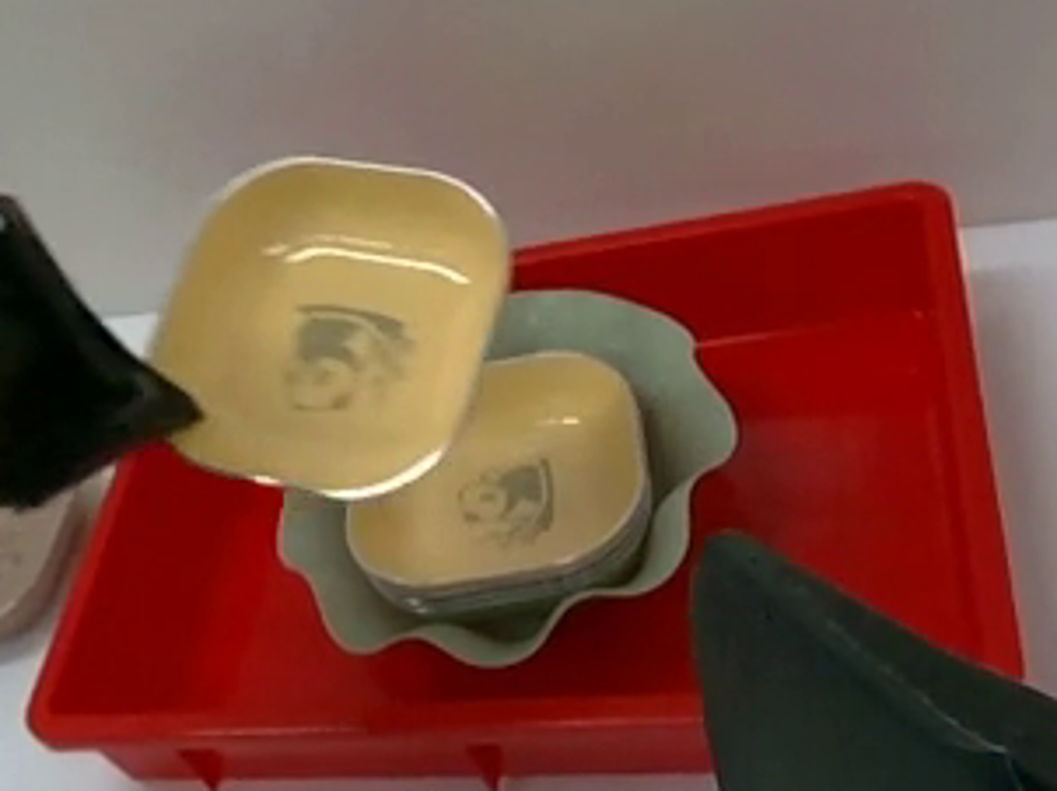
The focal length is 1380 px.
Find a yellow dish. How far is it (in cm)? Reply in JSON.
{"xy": [337, 292], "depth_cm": 58.9}
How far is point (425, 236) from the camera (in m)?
0.578
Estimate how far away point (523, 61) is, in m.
0.727
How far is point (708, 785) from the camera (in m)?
0.579
